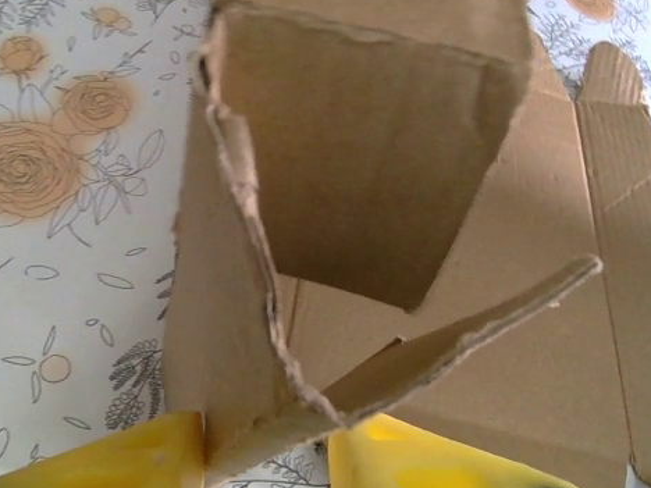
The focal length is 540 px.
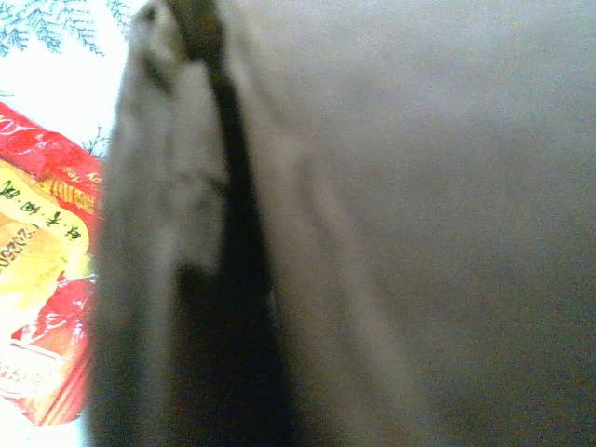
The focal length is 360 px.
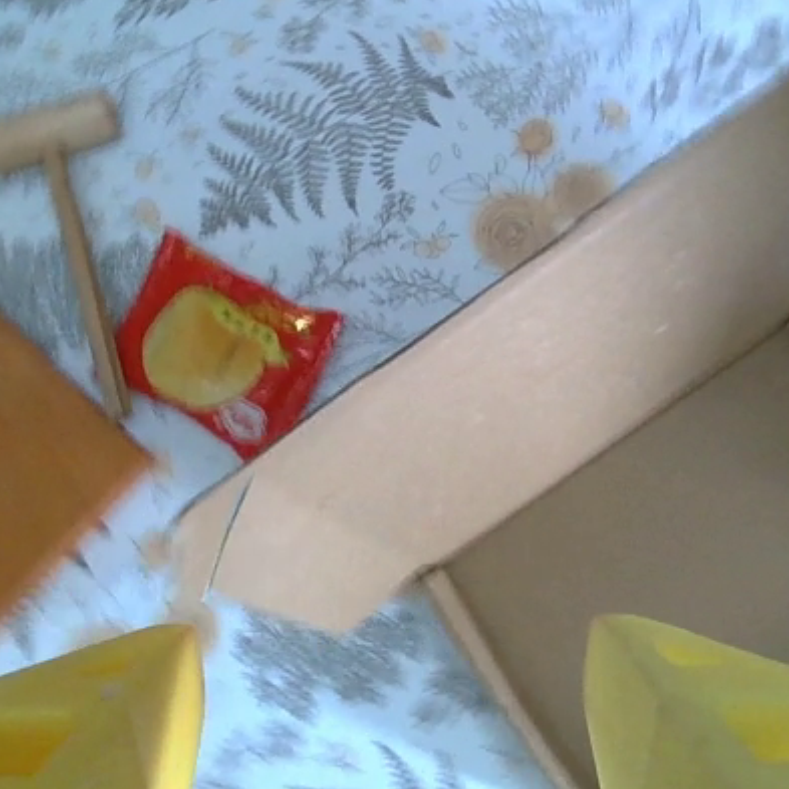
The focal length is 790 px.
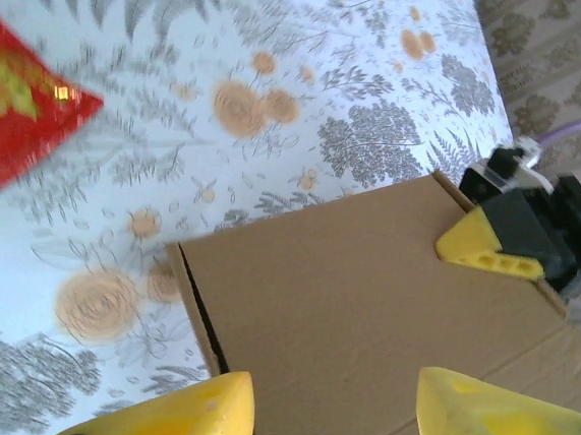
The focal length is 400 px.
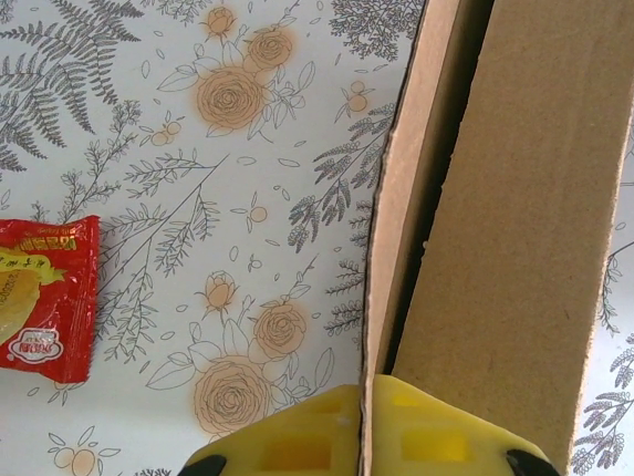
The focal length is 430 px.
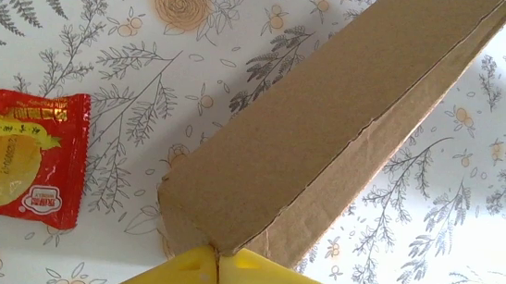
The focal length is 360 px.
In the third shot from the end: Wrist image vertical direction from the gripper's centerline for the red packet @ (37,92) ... up
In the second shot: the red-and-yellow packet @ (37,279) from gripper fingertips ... 8.7 cm
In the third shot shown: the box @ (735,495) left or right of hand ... right
